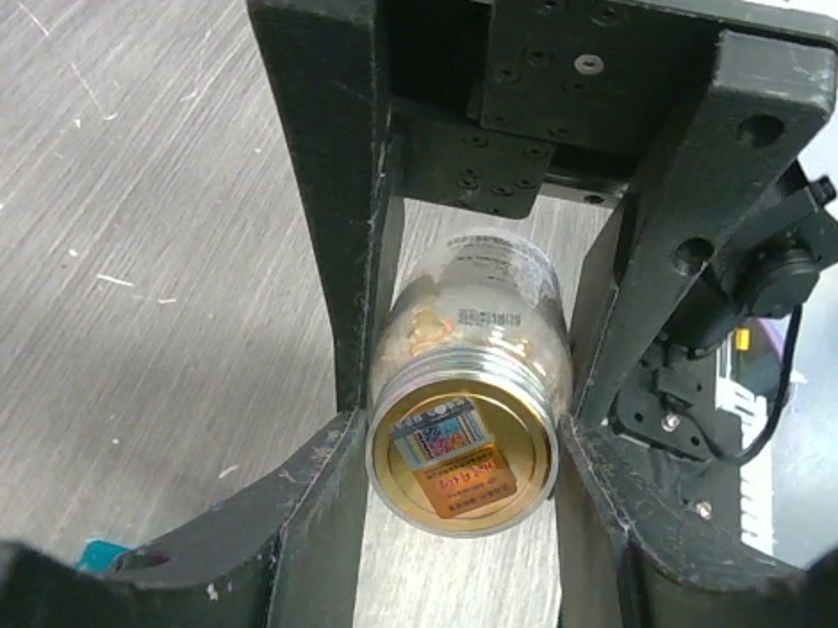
| estimated depth of the bottle at (471, 370) | 5 inches |
| width of the bottle at (471, 370) in scene | 2 inches |
